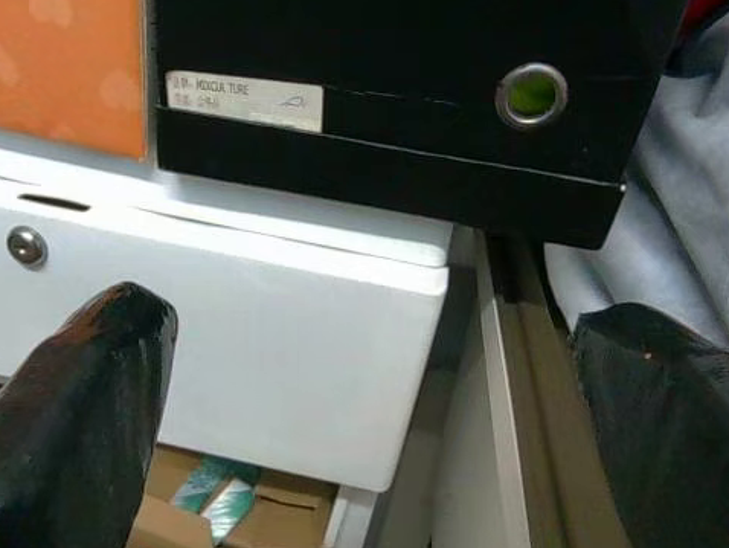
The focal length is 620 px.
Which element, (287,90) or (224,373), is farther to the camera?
(224,373)

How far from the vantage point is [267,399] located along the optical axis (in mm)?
342

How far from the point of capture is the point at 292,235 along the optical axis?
1.011ft

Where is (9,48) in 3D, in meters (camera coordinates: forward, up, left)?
(0.272, 0.102, 0.160)

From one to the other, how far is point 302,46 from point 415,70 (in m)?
0.045

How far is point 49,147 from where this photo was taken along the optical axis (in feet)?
1.001

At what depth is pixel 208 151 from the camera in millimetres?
275

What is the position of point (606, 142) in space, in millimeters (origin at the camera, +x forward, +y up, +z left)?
(245, 50, -92)

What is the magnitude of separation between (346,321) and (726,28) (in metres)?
0.243

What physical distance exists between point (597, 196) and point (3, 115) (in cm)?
27.3

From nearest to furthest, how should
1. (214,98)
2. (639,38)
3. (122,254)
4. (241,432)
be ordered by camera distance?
(639,38) < (214,98) < (122,254) < (241,432)

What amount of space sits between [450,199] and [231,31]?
11.3 centimetres

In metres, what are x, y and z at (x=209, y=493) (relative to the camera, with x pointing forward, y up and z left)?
(0.461, -0.168, 0.118)

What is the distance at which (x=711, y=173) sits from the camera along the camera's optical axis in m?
0.297

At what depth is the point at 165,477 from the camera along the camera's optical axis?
459 millimetres

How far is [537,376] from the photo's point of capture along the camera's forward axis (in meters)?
0.298

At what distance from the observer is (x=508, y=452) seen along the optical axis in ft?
0.866

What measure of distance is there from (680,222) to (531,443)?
5.19 inches

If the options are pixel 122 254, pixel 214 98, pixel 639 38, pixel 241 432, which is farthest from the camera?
pixel 241 432

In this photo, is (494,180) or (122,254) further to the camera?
(122,254)

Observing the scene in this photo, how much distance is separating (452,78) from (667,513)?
194 millimetres

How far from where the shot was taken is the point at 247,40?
0.248m

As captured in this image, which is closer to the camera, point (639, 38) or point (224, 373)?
point (639, 38)
